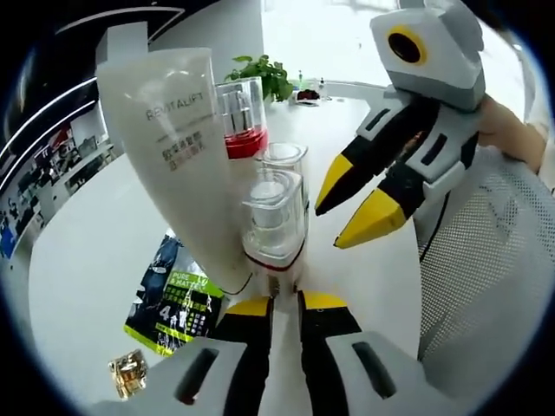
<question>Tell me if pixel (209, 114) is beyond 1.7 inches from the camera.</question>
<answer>yes</answer>
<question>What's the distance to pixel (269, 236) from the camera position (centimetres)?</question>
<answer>The camera is 8.3 centimetres from pixel (269, 236).</answer>
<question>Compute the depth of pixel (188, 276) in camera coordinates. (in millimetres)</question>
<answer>Pixel (188, 276) sits about 169 millimetres away.</answer>
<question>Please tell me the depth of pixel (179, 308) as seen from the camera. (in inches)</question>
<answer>That's 5.5 inches.</answer>
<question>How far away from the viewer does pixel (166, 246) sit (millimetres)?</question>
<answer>I'd estimate 203 millimetres.</answer>
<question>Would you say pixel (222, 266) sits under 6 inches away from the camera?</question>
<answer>yes</answer>
